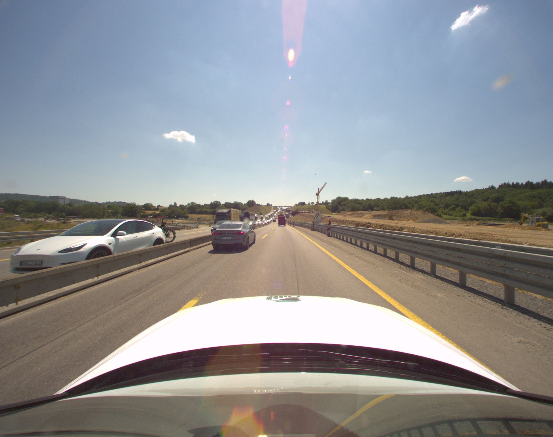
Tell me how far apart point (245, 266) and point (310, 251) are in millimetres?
3839

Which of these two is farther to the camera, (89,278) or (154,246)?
(154,246)

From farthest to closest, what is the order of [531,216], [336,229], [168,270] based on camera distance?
[531,216] → [336,229] → [168,270]

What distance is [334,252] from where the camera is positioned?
9297mm

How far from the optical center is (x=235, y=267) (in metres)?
6.62

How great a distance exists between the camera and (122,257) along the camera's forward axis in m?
5.73

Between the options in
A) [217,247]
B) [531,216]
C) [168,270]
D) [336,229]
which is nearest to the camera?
[168,270]

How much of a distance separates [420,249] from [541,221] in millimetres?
49959

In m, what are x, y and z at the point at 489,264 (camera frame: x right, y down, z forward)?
(4.14, 0.93, 4.10)

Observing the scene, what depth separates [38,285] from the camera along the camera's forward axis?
3795 millimetres

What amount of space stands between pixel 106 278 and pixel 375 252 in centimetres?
997

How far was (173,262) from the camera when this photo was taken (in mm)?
7334

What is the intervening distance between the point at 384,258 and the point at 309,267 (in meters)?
3.82

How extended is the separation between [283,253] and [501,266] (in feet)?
21.8

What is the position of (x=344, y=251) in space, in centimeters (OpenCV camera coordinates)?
(301, 159, 979)

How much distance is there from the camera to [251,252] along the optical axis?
31.0 feet

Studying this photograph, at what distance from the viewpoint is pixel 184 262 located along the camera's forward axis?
7.50 metres

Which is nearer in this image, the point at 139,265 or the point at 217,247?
the point at 139,265

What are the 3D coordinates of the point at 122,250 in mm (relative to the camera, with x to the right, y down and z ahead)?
(-5298, 1102, 6947)

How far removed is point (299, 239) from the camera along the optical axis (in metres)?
15.7

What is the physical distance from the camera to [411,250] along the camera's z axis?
269 inches

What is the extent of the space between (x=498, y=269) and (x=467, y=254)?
735mm

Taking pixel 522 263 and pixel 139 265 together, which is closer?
pixel 522 263
